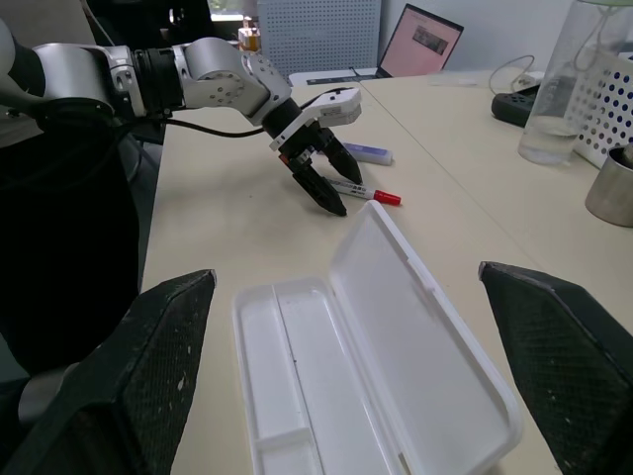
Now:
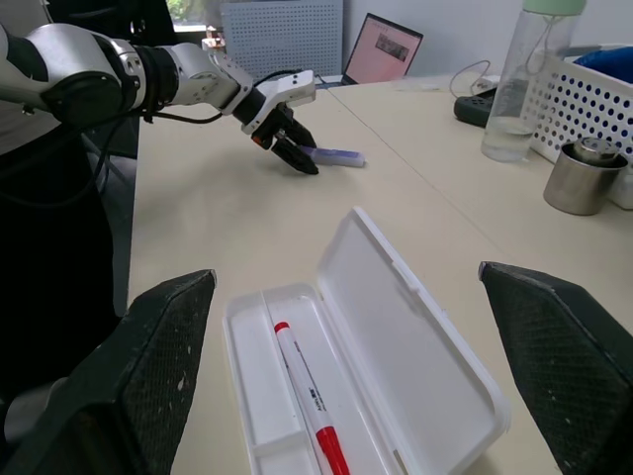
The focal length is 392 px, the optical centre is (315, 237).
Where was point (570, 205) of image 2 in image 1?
[614, 215]
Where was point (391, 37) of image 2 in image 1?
[429, 29]
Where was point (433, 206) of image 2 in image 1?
[463, 208]
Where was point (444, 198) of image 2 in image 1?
[475, 200]
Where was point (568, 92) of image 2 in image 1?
[621, 91]
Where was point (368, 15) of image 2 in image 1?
[407, 6]
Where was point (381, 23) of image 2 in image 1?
[420, 14]
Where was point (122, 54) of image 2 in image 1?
moved
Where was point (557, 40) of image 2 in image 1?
[612, 33]
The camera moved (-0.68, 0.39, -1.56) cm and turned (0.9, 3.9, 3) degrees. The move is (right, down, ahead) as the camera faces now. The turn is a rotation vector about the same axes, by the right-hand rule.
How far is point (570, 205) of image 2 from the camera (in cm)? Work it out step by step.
Match in image 1: (614, 215)
Lens distortion: small
Corrected for the turn = (614, 215) rotated by (-0.9, -3.9, -3) degrees = (572, 208)
Shift in y = 208 - 205 = 3 px, too small to triangulate
Depth ≈ 47.5 cm
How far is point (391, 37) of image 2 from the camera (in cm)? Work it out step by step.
Match in image 1: (429, 29)
Lens distortion: small
Corrected for the turn = (429, 29) rotated by (-0.9, -3.9, -3) degrees = (389, 35)
Shift in x = 389 - 391 = -2 px, too small to triangulate
Depth ≈ 110.9 cm
